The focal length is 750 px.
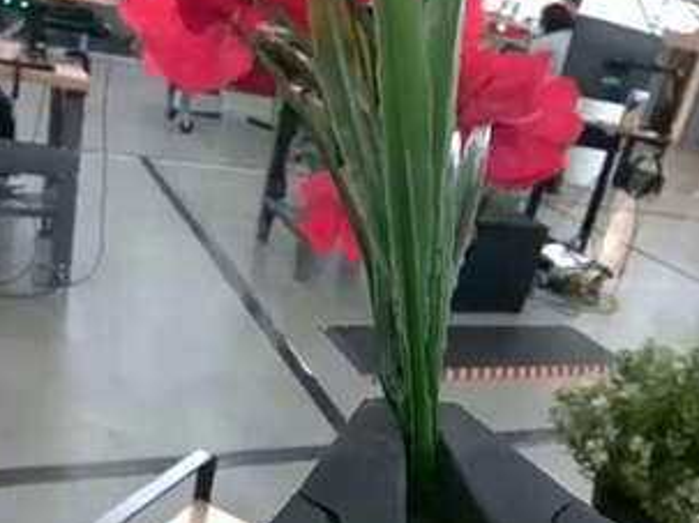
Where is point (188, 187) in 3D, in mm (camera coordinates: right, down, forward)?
(-995, -448, 4660)

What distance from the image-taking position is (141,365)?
8.364 ft

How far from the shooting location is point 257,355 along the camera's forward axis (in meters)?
2.793

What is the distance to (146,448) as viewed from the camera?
210.8 cm

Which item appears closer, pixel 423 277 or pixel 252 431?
pixel 423 277

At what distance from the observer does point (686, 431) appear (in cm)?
58.3

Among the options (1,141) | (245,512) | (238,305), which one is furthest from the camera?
(238,305)

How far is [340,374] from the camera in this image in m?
2.813

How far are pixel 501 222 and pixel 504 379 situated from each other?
883mm

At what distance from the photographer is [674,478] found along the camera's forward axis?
576 millimetres

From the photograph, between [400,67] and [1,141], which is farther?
[1,141]

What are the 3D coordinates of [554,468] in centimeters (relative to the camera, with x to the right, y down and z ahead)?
(71.3, 72.1, 254.1)

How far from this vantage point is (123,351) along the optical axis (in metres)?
2.607

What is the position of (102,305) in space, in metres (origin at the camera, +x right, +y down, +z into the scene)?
(-0.959, 0.174, 2.904)

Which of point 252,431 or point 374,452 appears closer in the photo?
point 374,452

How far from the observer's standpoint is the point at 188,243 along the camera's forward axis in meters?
3.748

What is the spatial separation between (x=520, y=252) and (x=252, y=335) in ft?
4.989

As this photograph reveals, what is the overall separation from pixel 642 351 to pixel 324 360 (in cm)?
229.1

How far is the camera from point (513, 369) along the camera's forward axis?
3223 millimetres

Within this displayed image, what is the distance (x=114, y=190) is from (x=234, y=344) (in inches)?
71.91

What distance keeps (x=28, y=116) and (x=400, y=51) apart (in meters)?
3.335

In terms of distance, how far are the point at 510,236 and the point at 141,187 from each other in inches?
85.65

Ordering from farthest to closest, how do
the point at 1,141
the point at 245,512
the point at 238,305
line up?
the point at 238,305, the point at 1,141, the point at 245,512
